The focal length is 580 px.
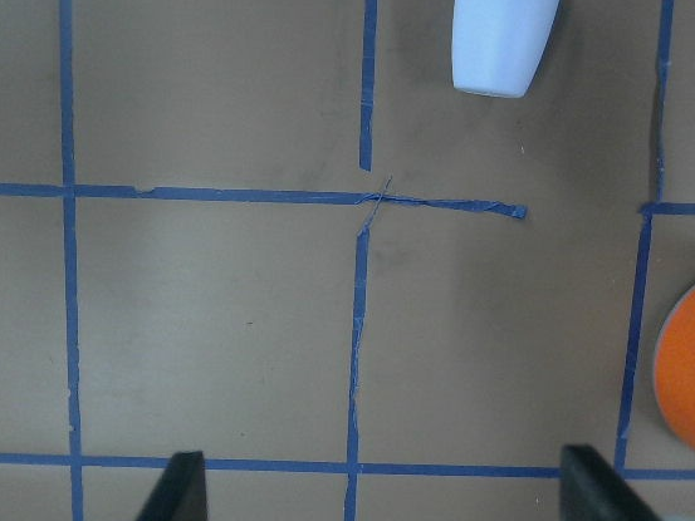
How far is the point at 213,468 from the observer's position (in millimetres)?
514

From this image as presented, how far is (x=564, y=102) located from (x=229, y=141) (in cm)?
27.4

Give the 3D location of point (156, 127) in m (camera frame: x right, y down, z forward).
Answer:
(-0.155, -0.108, 0.469)

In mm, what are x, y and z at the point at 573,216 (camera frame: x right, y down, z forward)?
(188, -37, 489)

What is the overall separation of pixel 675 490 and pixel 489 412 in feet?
0.605

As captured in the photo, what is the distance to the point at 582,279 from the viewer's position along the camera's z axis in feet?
1.630

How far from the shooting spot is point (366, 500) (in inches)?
20.54

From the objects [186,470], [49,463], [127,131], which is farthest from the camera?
[49,463]

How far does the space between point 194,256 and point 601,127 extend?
1.154 feet

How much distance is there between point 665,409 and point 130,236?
1.530 feet

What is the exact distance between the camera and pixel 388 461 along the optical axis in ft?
1.695

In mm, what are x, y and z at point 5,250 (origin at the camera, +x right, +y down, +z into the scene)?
(-286, -8, 481)

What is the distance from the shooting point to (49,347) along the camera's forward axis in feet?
1.620

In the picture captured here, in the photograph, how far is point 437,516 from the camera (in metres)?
0.526

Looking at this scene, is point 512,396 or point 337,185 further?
point 512,396

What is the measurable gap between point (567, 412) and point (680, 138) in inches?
9.79

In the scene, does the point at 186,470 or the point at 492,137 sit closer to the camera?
the point at 186,470

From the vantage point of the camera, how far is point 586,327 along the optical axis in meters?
0.503

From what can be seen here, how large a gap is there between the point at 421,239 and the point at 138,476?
1.062 feet

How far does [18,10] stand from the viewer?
453mm

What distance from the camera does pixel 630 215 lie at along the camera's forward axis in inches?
19.29

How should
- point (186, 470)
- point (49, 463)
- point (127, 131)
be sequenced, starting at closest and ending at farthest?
point (186, 470), point (127, 131), point (49, 463)
